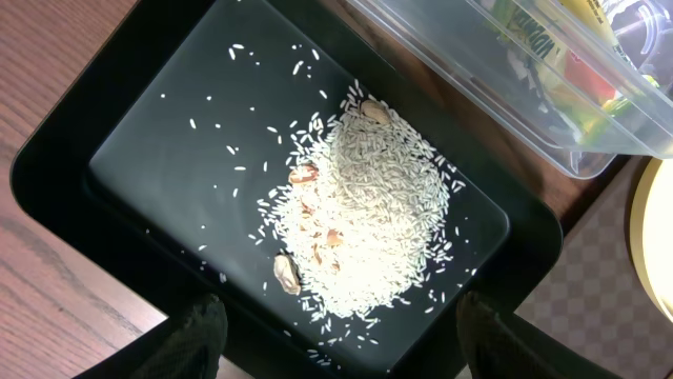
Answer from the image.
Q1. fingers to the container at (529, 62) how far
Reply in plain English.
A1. The separation between the fingertips and the container at (529, 62) measures 0.175 m.

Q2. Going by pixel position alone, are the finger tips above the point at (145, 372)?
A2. Yes.

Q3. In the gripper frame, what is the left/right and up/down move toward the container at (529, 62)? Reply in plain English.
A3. The alignment correction needed for the container at (529, 62) in the end effector's frame is 0.106 m right and 0.053 m up.

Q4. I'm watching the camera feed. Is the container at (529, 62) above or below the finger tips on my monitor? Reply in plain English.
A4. In the 2D image, the container at (529, 62) is above the finger tips.

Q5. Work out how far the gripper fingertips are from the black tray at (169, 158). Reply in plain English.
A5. The separation between the fingertips and the black tray at (169, 158) measures 0.173 m.

